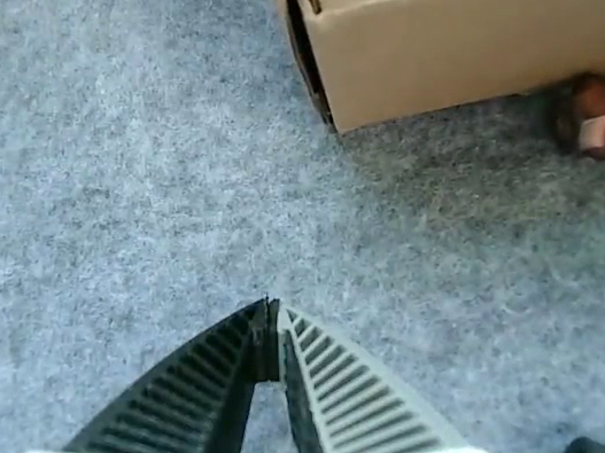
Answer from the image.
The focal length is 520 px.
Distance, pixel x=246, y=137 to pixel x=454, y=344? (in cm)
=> 7.4 centimeters.
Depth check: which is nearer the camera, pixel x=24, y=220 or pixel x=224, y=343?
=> Pixel x=224, y=343.
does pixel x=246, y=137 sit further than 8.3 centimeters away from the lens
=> Yes.
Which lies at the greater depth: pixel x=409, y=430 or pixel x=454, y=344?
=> Pixel x=454, y=344.
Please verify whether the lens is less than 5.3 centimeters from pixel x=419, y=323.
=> No.
